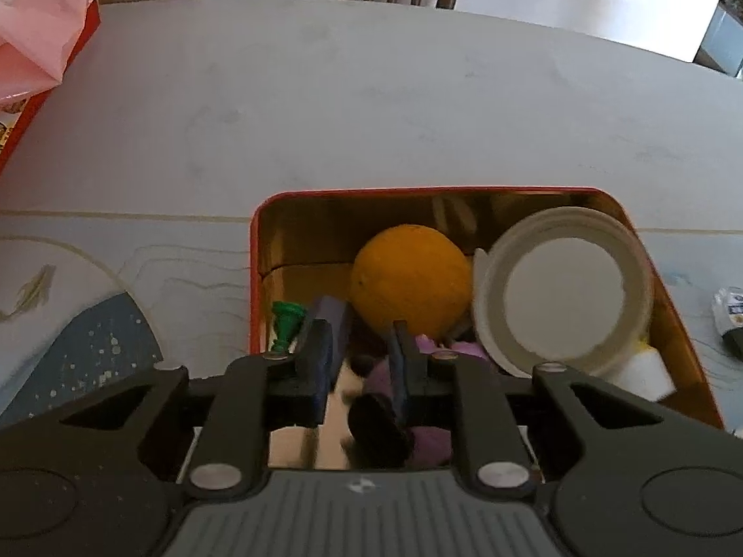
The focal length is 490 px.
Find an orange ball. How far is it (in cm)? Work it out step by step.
Pixel: (410, 273)
Endpoints: (351, 278), (471, 283)
Apparent size = sqrt((471 - 351)^2 + (283 - 278)^2) = 120 px
Physical size: about 5.1 cm
Depth = focal length * physical size / apparent size = 490 * 5.1 / 120 = 20.8 cm
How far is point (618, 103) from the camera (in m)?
0.417
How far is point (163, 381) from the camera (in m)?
0.090
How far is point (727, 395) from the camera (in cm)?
21.9
